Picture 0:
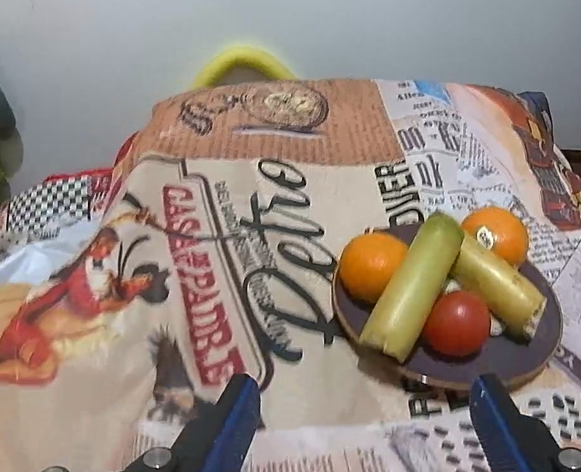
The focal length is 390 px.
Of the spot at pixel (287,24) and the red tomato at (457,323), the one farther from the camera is the spot at pixel (287,24).
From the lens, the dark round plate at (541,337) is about 25.4 cm away.
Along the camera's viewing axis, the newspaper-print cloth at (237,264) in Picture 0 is 36.4 cm out.
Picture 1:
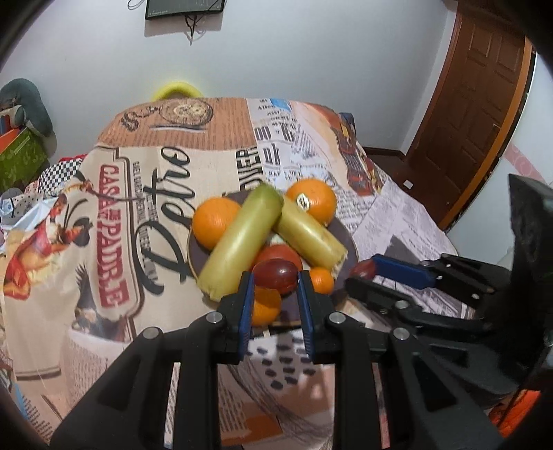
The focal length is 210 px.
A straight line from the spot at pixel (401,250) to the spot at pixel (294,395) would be 24.5 cm long.
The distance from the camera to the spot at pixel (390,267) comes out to 15.0 cm.
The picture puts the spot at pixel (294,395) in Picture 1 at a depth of 13.9 cm.
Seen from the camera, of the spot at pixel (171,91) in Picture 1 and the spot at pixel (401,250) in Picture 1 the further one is the spot at pixel (171,91) in Picture 1.
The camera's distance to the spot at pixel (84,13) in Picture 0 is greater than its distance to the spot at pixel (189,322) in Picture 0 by 71.7 cm.
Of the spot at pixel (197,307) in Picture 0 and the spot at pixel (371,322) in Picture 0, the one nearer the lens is the spot at pixel (371,322) in Picture 0.
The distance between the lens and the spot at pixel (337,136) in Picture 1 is 44.4 cm.
